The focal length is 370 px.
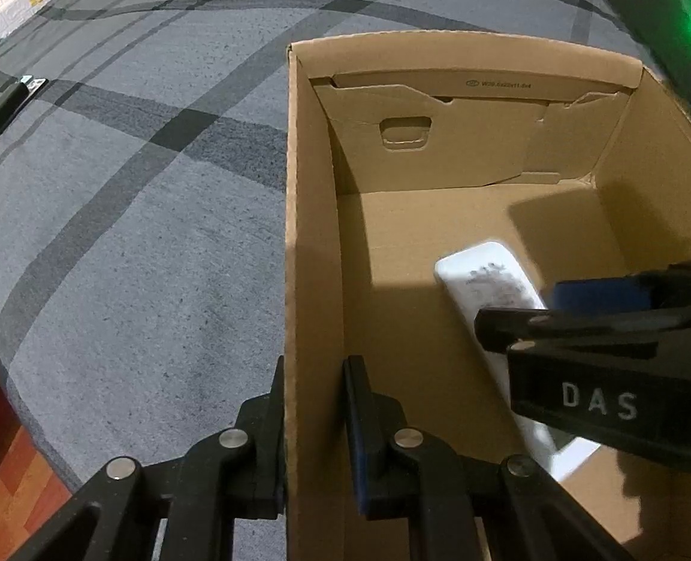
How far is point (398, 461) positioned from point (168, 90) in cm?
43.0

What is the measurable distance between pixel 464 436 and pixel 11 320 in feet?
1.171

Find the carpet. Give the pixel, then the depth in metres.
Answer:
(113, 218), 0.259 metres

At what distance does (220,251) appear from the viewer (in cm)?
23.6

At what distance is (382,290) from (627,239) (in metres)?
0.183

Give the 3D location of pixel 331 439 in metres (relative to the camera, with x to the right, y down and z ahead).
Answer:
(-0.003, 0.047, 0.101)

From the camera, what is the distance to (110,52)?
439 mm

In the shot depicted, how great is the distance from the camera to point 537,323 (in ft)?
0.362

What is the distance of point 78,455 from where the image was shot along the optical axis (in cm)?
17.6

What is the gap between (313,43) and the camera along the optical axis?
146 mm

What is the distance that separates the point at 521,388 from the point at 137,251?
25.7cm

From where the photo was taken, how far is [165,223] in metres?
0.252

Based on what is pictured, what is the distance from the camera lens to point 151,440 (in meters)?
0.182

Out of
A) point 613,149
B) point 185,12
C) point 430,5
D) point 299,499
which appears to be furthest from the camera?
point 185,12

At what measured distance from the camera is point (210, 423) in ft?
0.609

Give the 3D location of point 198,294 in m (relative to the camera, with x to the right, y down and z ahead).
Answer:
(-0.093, 0.010, 0.222)

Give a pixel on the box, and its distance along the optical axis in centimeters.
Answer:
(314,218), 12.4 centimeters

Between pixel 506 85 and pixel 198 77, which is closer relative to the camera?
pixel 506 85

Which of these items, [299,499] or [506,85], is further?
[506,85]
